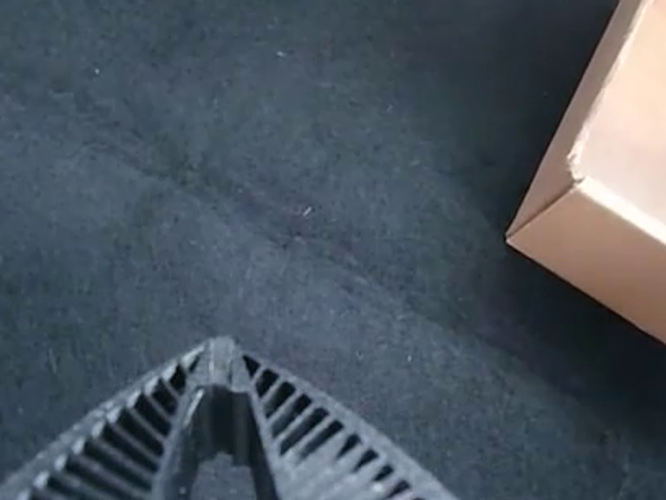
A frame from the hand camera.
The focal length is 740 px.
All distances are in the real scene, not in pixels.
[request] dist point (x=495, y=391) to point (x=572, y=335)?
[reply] Looks like 3.5 cm.
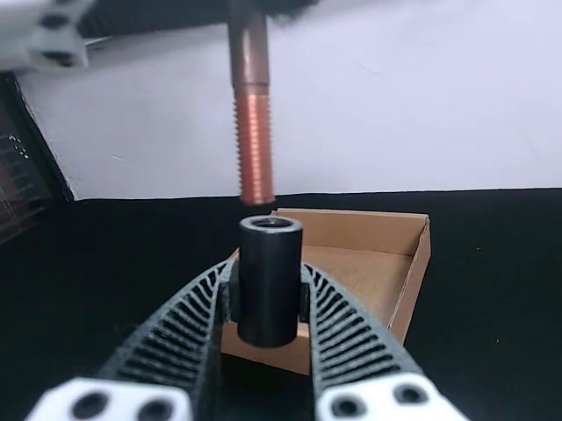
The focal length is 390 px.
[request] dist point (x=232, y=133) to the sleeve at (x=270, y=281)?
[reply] Looks like 47.8 cm.
